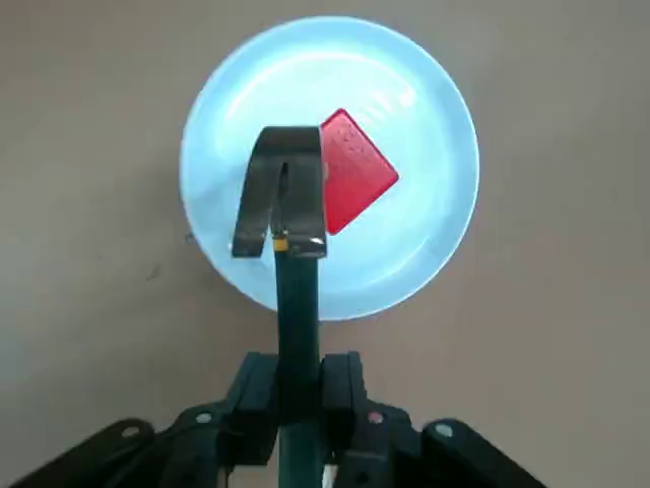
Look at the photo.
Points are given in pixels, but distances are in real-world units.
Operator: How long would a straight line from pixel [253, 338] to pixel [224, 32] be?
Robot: about 8.0in
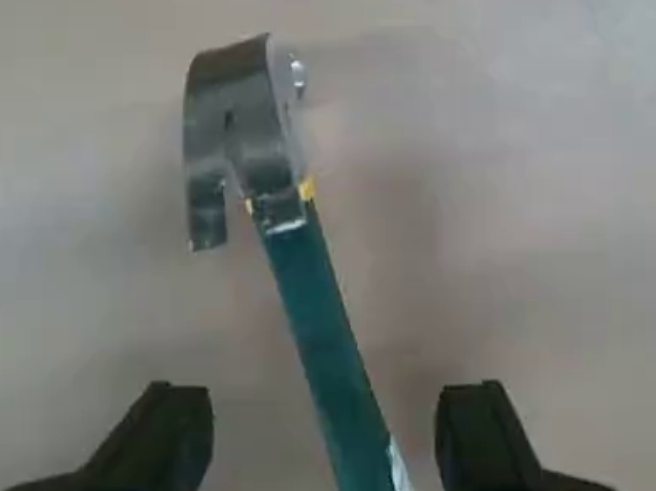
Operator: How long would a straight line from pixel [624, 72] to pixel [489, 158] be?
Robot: about 2.1in
